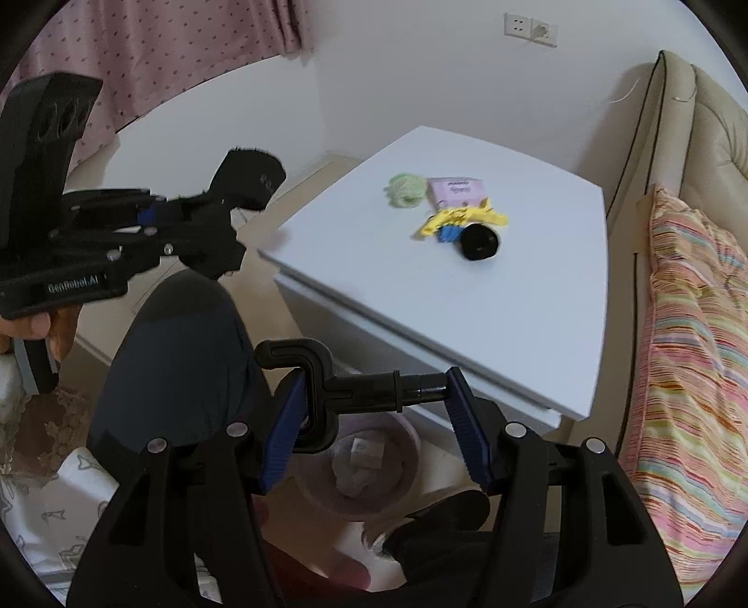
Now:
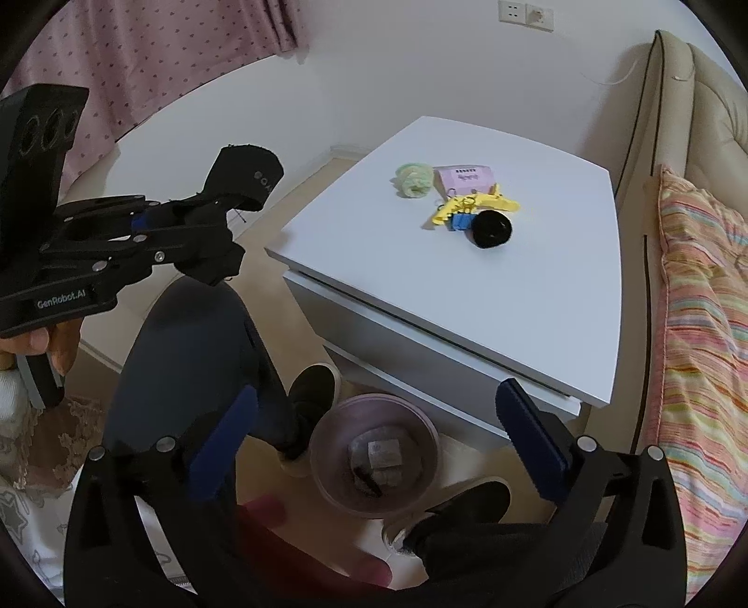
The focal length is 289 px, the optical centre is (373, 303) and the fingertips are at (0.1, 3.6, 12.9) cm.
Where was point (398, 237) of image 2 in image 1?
[387, 246]
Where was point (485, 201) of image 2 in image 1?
[475, 214]
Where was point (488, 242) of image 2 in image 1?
[475, 254]
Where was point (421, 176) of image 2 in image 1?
[414, 187]
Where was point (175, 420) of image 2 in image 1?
[162, 414]
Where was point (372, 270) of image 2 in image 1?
[359, 276]
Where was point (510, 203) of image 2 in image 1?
[500, 217]
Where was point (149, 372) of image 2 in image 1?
[139, 366]
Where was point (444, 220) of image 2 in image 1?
[433, 231]
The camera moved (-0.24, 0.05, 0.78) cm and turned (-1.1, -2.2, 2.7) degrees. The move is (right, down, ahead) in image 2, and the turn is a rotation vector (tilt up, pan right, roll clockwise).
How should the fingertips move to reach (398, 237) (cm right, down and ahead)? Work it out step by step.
In image 1: (387, 246)
Lens distortion: small
With the camera's turn undone = (387, 246) rotated by (1.1, 2.2, -2.7) degrees = (395, 239)
Shift in x = 395 − 398 = -3 px, too small to triangulate
Estimated depth ≈ 26.7 cm
Right of the camera ≈ 2.3 cm
Down from the camera ≈ -6.3 cm
From the fingertips = (right, down, depth) − fingertips = (2.3, -6.3, 26.7) − (0.1, 3.6, 12.9) = (2.2, -9.9, 13.8) cm
Between the fingers? no
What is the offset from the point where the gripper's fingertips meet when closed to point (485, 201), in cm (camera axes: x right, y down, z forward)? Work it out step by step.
In image 1: (475, 214)
Lens distortion: too large to triangulate
Estimated depth ≈ 25.7 cm
Right of the camera ≈ 11.0 cm
Down from the camera ≈ -10.1 cm
From the fingertips = (right, down, depth) − fingertips = (11.0, -10.1, 25.7) − (0.1, 3.6, 12.9) = (10.9, -13.7, 12.8) cm
Between the fingers? no
